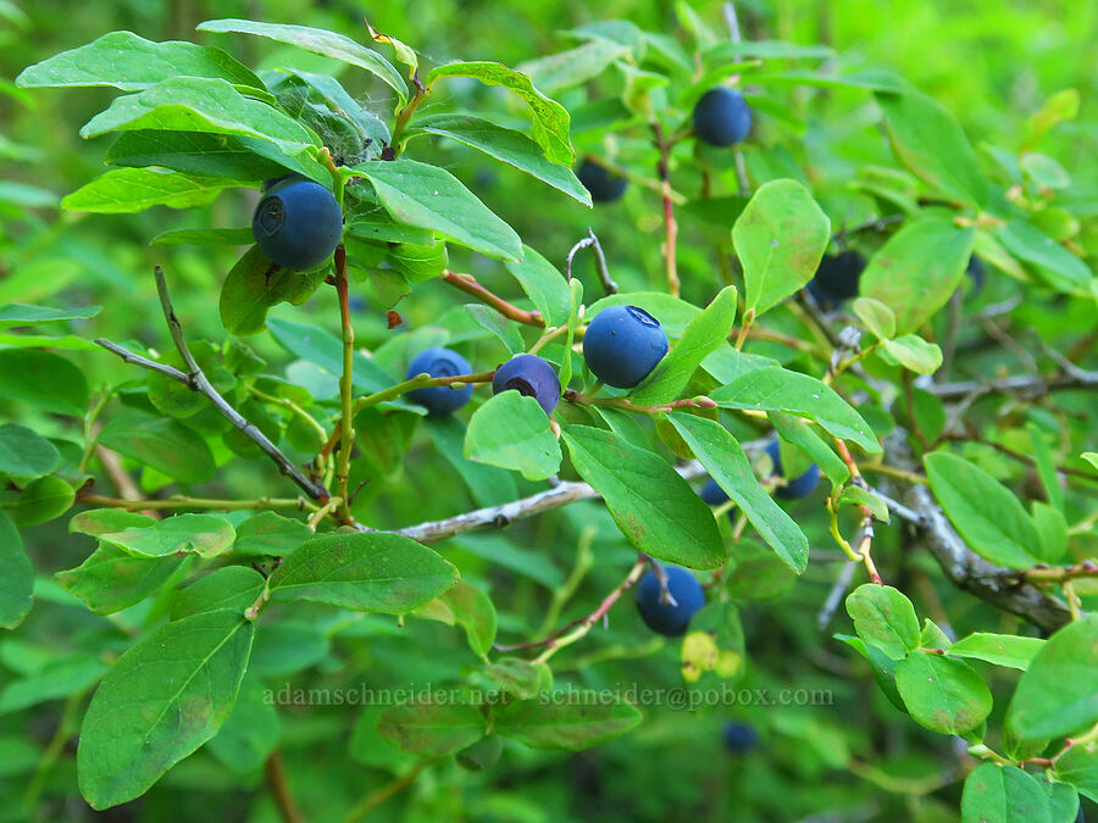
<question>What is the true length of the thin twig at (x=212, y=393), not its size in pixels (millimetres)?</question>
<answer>30 mm.</answer>
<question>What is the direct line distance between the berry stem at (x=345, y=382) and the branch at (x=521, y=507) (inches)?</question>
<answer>1 in.</answer>
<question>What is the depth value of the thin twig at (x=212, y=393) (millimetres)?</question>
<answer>138 mm.</answer>
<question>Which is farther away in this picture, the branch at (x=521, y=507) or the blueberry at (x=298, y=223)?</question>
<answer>The branch.</answer>
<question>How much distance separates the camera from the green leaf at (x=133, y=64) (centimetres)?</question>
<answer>12 cm.</answer>
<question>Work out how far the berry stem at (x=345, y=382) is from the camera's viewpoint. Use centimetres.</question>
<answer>14 cm.</answer>
